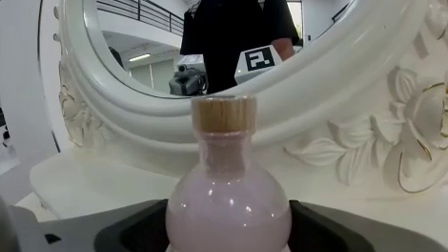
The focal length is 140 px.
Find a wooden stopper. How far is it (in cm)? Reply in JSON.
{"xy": [222, 115], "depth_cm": 5.5}
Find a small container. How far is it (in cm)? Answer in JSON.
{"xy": [229, 220], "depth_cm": 5.3}
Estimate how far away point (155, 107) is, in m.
0.13
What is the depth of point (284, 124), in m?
0.10
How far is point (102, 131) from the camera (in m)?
0.18
